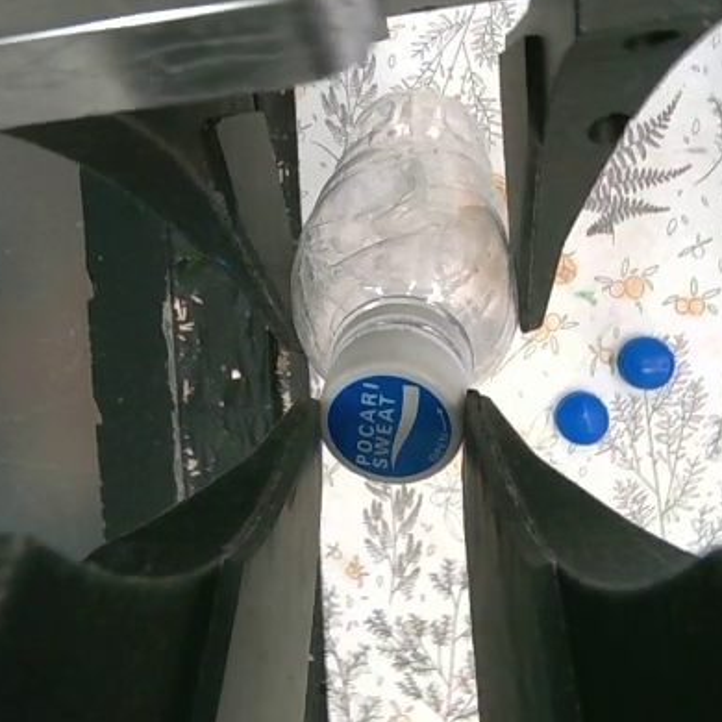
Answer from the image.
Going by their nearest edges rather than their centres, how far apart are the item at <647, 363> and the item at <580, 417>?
18 millimeters.
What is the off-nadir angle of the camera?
11 degrees.
